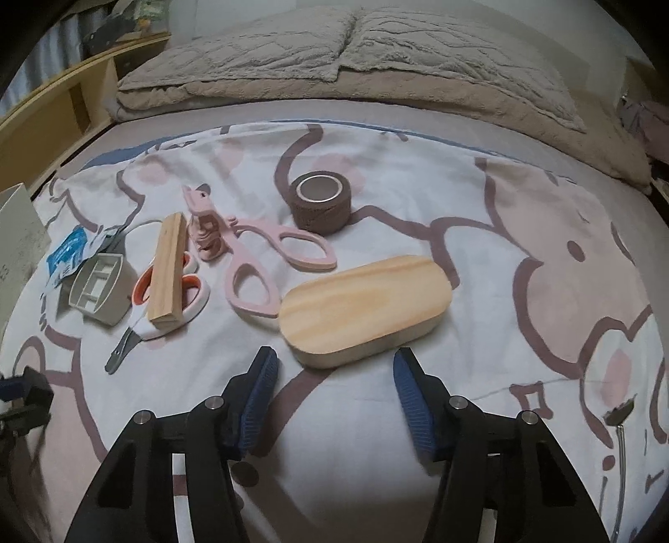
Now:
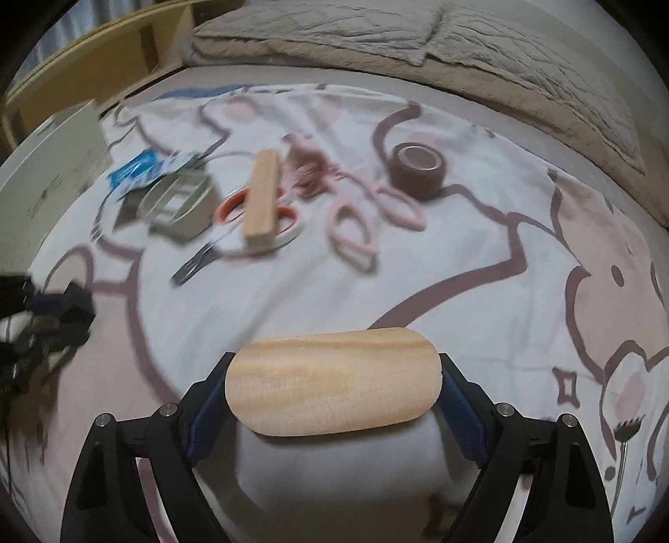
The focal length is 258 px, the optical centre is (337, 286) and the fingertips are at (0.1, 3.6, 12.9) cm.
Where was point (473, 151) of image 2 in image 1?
[386, 161]
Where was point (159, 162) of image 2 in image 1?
[84, 242]
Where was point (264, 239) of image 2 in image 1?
[170, 320]
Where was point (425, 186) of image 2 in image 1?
[329, 217]
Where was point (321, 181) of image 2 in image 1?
[221, 240]
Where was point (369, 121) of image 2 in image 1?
[271, 157]
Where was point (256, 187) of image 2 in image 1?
[159, 263]
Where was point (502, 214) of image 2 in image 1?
[422, 226]
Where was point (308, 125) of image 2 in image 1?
[212, 176]
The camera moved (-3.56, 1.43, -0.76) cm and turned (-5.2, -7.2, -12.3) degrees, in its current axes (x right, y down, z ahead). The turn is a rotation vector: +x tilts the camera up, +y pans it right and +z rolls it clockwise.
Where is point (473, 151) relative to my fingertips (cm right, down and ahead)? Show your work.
In image 1: (386, 161)
Lens distortion: too large to triangulate
Depth by eye ≈ 18.3 cm
Right of the camera ≈ 12.2 cm
Down from the camera ≈ -12.1 cm
Offset = (right, down, depth) - fingertips = (12.2, -12.1, 18.3) - (0.1, 3.6, 12.9) = (12.1, -15.7, 5.4) cm
Would closing now pinch that exact spot? no
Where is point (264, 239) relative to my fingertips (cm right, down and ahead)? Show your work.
In image 1: (170, 320)
Lens distortion: too large to triangulate
Depth by eye ≈ 13.5 cm
Right of the camera ≈ -4.0 cm
Down from the camera ≈ -2.6 cm
Offset = (right, down, depth) - fingertips = (-4.0, -2.6, 13.5) - (0.1, 3.6, 12.9) = (-4.1, -6.2, 0.6) cm
Would closing now pinch that exact spot? no
